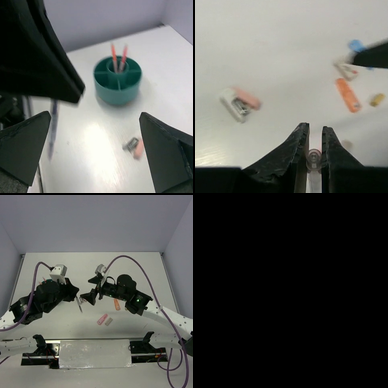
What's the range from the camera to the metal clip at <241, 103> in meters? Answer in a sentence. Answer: The metal clip at <241, 103> lies at roughly 0.464 m from the camera.
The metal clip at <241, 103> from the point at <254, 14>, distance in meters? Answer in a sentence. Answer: The actual distance between the metal clip at <241, 103> and the point at <254, 14> is close to 0.210 m.
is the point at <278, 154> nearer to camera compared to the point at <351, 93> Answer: Yes
